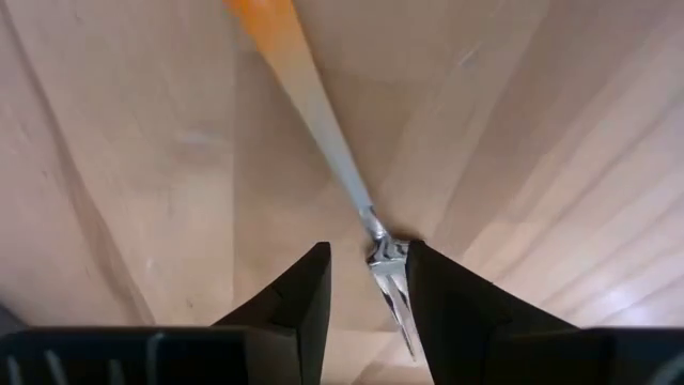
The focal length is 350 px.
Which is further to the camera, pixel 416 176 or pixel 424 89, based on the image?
pixel 416 176

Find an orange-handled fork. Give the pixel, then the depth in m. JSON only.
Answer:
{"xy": [320, 118], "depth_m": 0.097}

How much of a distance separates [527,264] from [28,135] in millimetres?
193

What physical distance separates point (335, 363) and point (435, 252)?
19.2cm

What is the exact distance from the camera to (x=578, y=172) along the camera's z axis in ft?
0.383

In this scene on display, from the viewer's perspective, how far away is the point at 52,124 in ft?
0.315

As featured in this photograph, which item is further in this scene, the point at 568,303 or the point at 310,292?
the point at 568,303

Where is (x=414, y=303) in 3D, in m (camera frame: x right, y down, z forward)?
(0.021, 0.030, 0.097)

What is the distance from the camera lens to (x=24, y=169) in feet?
0.354

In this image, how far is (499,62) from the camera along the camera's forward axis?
0.284ft

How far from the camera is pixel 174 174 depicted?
0.111 m

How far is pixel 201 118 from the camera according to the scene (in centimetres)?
9.6

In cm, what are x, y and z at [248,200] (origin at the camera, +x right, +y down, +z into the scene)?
(-3.2, 0.2, 12.1)

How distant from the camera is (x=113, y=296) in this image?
17.0cm

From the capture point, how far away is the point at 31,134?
0.098 metres

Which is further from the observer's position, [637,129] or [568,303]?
[568,303]

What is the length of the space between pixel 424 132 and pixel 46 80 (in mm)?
101

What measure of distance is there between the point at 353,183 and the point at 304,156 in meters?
0.020
